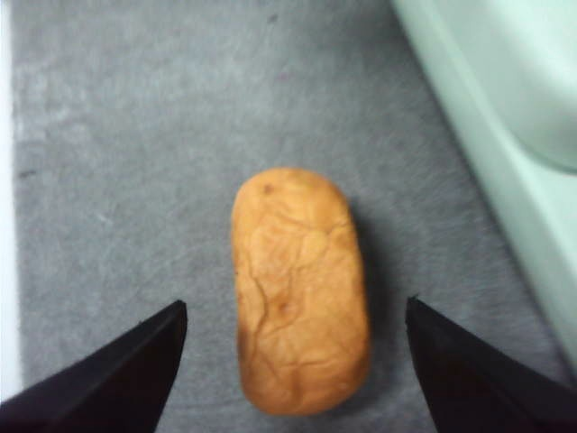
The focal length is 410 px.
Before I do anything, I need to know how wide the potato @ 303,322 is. 0.044 m.
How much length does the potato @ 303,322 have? 0.089 m.
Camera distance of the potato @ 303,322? 0.132 m.
